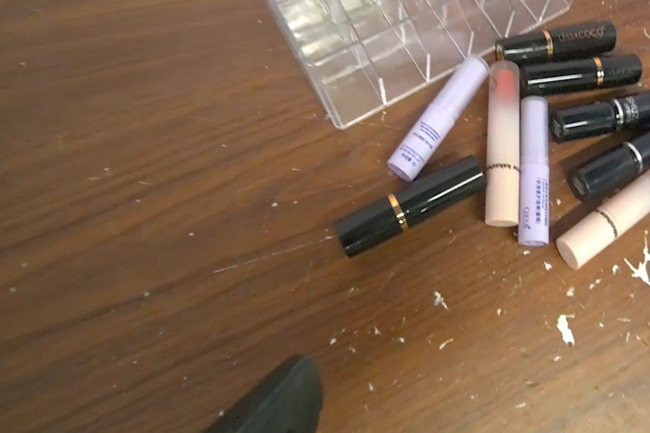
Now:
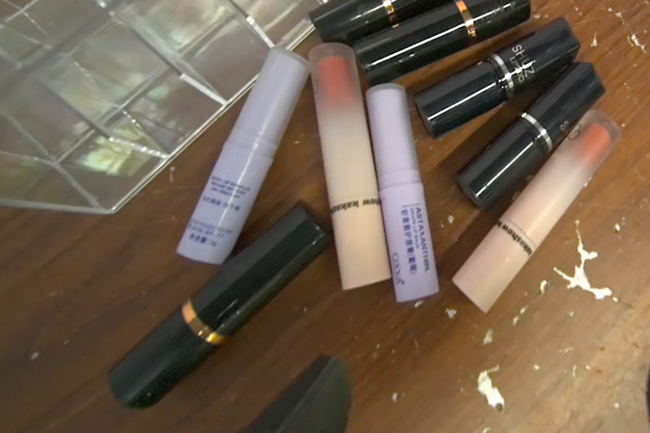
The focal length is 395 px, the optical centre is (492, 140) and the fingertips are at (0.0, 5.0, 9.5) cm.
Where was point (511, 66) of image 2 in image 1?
[624, 109]
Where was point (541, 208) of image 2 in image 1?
[628, 209]
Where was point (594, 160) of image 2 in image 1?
out of view
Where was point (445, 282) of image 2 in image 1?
[552, 240]
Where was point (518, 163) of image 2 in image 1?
[617, 175]
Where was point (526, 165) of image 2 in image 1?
[622, 178]
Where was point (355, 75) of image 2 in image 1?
[517, 86]
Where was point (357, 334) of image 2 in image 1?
[482, 259]
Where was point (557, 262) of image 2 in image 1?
[628, 255]
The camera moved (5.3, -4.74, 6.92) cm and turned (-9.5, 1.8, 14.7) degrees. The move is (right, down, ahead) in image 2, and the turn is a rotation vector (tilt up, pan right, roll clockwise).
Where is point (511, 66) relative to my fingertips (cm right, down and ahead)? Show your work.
Same point in image 1: (624, 109)
Lens distortion: small
With the camera's turn undone = (624, 109) rotated by (9.5, -1.8, -14.7) degrees = (594, 11)
Parallax in x = 594 - 511 = 83 px
Pixels from centre = 594 - 492 = 102 px
Depth = (focal length * move right - pixels from centre * move ahead) / parallax = (395 * 5.3 - 102 * 6.92) / 83 = (2093.5 - 705.84) / 83 = 1387.66 / 83 = 16.7 cm
Right of the camera ≈ 0.8 cm
Down from the camera ≈ -2.9 cm
Offset = (right, down, depth) - fingertips = (0.8, -2.9, 16.7) - (0.0, 5.0, 9.5) = (0.8, -7.9, 7.2) cm
If I closed now, would that point be between the fingertips? no
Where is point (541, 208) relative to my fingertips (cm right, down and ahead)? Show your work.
Same point in image 1: (628, 209)
Lens distortion: small
With the camera's turn undone = (628, 209) rotated by (9.5, -1.8, -14.7) degrees = (618, 109)
Parallax in y = 109 - 208 = -99 px
Pixels from centre = 109 - 140 = -31 px
Depth = (focal length * move down - pixels from centre * move ahead) / parallax = (395 * (-4.74) - (-31) * 6.92) / (-99) = (-1872.3 - (-214.52)) / (-99) = -1657.78 / (-99) = 16.7 cm
Right of the camera ≈ 2.1 cm
Down from the camera ≈ 2.7 cm
Offset = (right, down, depth) - fingertips = (2.1, 2.7, 16.7) - (0.0, 5.0, 9.5) = (2.1, -2.3, 7.2) cm
If I closed now, would that point be between the fingertips? no
